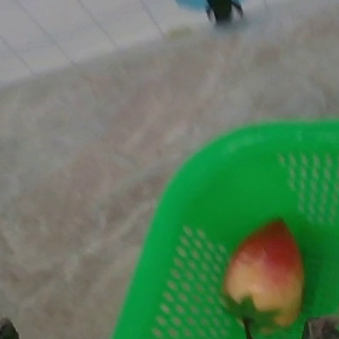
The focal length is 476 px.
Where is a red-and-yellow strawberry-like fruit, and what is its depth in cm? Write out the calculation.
Location: (265, 271)
Endpoints: (243, 241), (289, 326)
Size in the image = √((289 - 243)² + (326 - 241)²) = 97 px
True size ≈ 6.0 cm
Depth = focal length · true size / size in the image = 476 · 6.0 / 97 = 29.4 cm
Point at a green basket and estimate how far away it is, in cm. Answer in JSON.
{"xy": [156, 245], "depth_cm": 29.0}
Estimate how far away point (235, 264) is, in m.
0.290
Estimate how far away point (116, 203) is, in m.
0.462
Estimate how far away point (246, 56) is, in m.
0.471
